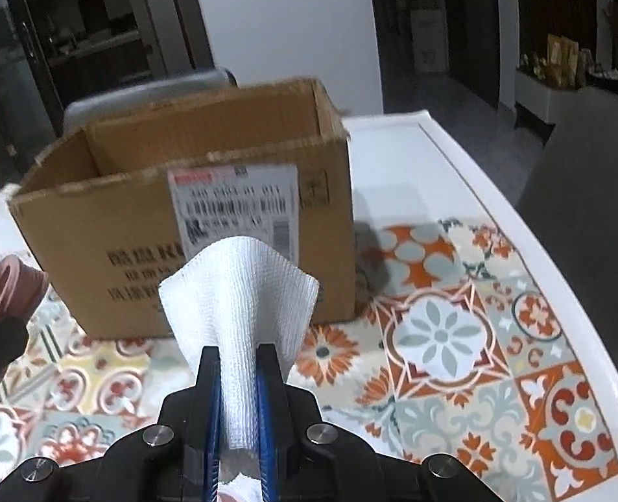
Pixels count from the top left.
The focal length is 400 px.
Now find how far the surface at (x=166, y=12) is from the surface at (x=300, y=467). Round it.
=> 158 centimetres or so.
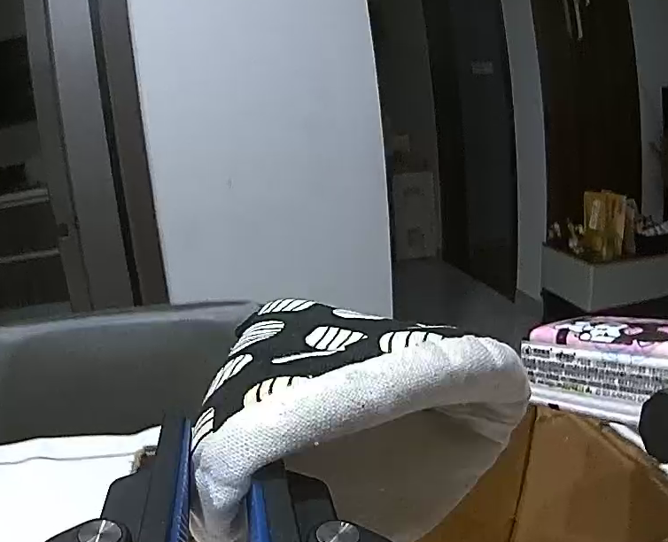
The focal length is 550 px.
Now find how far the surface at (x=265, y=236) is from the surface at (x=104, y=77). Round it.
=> 56 centimetres or so.
